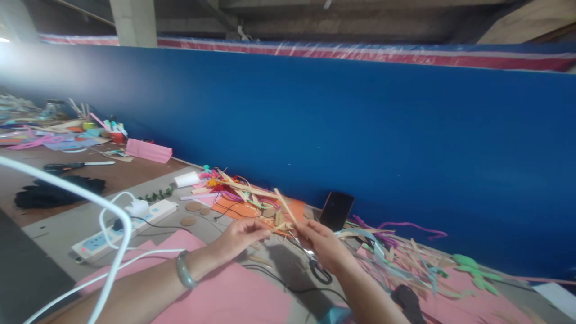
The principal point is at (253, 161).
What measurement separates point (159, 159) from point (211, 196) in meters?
0.414

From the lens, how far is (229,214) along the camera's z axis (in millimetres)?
453

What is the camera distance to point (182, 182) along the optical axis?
532 mm

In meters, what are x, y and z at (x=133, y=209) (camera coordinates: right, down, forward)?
(-0.281, 0.149, 0.335)

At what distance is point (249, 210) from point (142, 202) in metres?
0.302

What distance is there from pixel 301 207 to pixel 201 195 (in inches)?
14.71

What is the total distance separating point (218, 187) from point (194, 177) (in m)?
0.104

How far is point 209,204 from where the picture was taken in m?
0.480

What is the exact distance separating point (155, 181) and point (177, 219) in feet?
0.804

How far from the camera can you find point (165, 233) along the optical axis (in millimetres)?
347

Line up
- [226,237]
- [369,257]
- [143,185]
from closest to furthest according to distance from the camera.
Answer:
[226,237] → [369,257] → [143,185]

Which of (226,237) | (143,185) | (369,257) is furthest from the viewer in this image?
(143,185)

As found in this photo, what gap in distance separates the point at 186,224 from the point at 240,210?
16.6 centimetres

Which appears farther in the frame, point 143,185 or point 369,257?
point 143,185

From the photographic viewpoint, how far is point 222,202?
0.498 m

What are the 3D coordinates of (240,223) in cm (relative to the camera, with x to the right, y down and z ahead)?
(-2.6, 17.2, 29.7)

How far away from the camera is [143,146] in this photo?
27.70 inches

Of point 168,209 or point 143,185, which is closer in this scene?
point 168,209

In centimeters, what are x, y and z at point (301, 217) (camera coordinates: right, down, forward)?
(16.6, 25.9, 49.6)

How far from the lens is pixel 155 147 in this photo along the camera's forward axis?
27.78 inches

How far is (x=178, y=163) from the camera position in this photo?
734mm

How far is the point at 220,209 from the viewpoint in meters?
0.466
